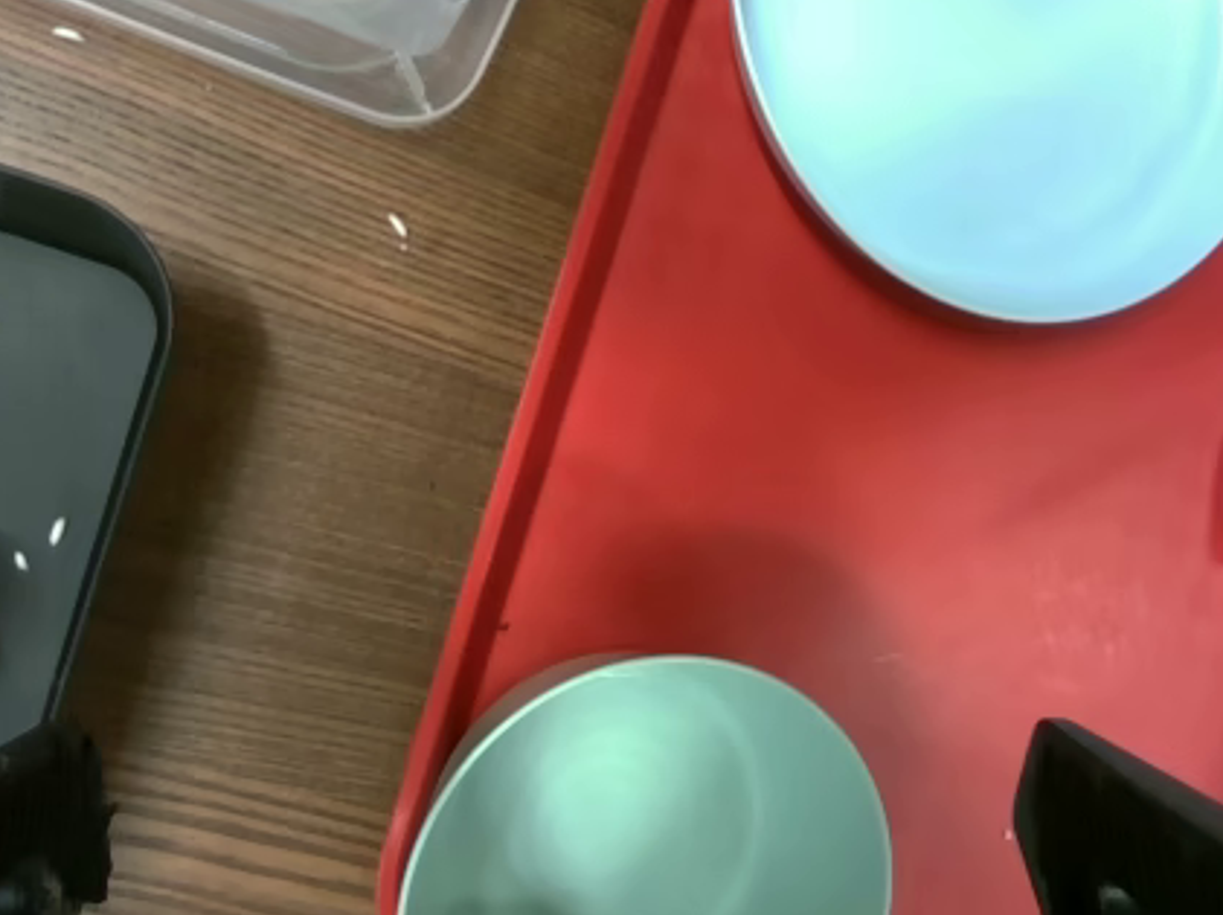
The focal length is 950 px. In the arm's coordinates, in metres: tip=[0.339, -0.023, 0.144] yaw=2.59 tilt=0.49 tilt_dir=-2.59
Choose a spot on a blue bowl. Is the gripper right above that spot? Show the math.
Blue bowl: pixel (1026, 68)
Spot straight below the gripper: (423, 552)
Offset right in the image ≈ 0.177 m
Offset up in the image ≈ 0.141 m
Image right, in the arm's axes = (cos(yaw), sin(yaw)) = (cos(2.59), sin(2.59)) = (-0.852, 0.524)
Image up, in the arm's axes = (-sin(yaw), cos(yaw)) = (-0.524, -0.852)
Move = offset right × image right + offset up × image up = 0.177 × (-0.852, 0.524) + 0.141 × (-0.524, -0.852) = (-0.225, -0.027) m
New position = tip + move = (0.339, -0.023) + (-0.225, -0.027) = (0.114, -0.050) m
Length of the move = √((-0.225)² + (-0.027)²) = 0.227 m
Lined up (within 0.02 m)? 0.227 ≥ 0.02, so no
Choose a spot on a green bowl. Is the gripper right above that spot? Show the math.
Green bowl: pixel (655, 826)
Spot straight below the gripper: (423, 552)
Offset right in the image ≈ 0.064 m
Offset up in the image ≈ -0.077 m
Image right, in the arm's axes = (cos(yaw), sin(yaw)) = (cos(2.59), sin(2.59)) = (-0.852, 0.524)
Image up, in the arm's axes = (-sin(yaw), cos(yaw)) = (-0.524, -0.852)
Move = offset right × image right + offset up × image up = 0.064 × (-0.852, 0.524) + (-0.077) × (-0.524, -0.852) = (-0.014, 0.099) m
New position = tip + move = (0.339, -0.023) + (-0.014, 0.099) = (0.325, 0.076) m
Length of the move = √((-0.014)² + 0.099²) = 0.100 m
Lined up (within 0.02 m)? 0.100 ≥ 0.02, so no
